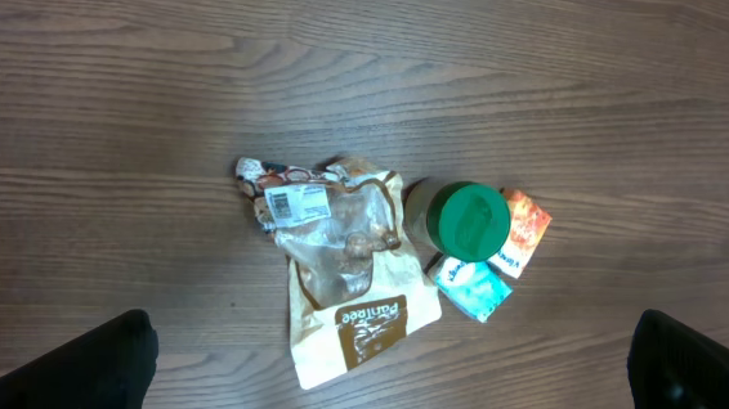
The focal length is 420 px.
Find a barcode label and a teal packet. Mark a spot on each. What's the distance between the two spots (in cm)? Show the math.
Barcode label: pixel (296, 201), depth ≈ 34.6 cm
Teal packet: pixel (477, 291), depth ≈ 40.9 cm
Gap across the image ≈ 18.8 cm
Depth gap = 40.9 − 34.6 = 6.3 cm
Straight-line distance = √(gap across the image² + depth gap²) = √(18.8² + 6.3²) = 19.8 cm
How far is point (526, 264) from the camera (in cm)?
45.6
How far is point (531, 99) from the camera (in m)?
0.439
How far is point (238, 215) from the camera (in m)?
0.377
